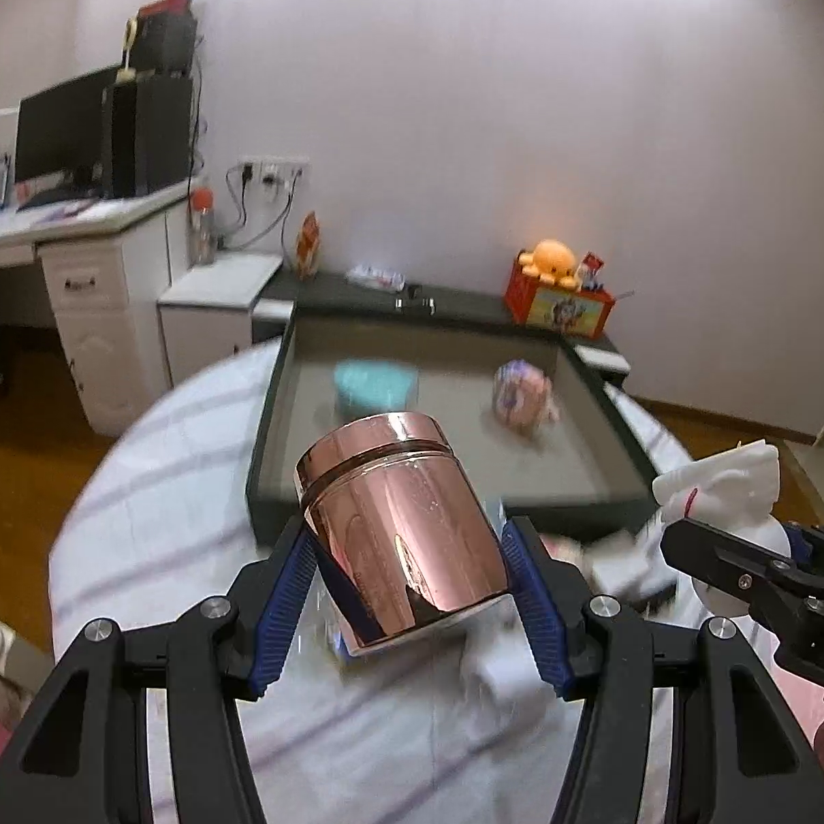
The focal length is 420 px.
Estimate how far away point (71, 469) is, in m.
1.010
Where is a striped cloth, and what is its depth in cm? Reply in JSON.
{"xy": [375, 756], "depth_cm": 15.4}
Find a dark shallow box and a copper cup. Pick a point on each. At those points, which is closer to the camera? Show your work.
Dark shallow box: pixel (583, 477), depth ≈ 33.3 cm
Copper cup: pixel (387, 498), depth ≈ 10.5 cm
Compare the depths: 10.5 < 33.3
Closer: copper cup
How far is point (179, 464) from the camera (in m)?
0.273
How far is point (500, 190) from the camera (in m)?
1.213
